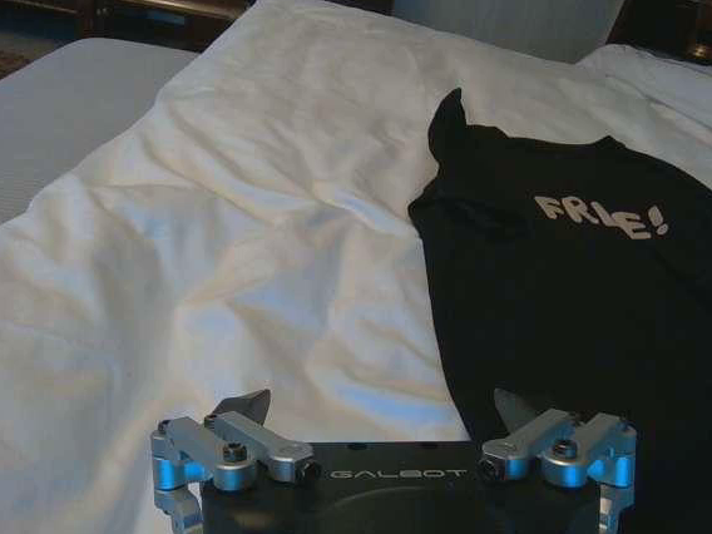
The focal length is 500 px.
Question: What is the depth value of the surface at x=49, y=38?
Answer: about 271.1 cm

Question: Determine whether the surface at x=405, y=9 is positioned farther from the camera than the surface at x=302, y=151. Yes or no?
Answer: yes

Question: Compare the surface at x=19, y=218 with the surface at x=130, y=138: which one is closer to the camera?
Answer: the surface at x=19, y=218

